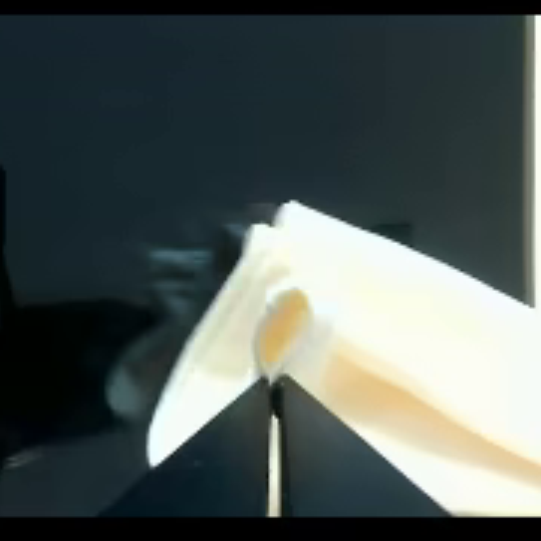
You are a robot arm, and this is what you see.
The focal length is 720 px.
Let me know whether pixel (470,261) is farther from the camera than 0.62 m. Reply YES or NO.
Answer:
NO.
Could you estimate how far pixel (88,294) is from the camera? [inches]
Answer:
About 8.1 in.
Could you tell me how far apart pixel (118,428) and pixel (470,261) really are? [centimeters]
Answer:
About 13.2 cm.
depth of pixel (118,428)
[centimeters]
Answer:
About 21.1 cm.
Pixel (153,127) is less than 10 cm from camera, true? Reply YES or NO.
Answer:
NO.
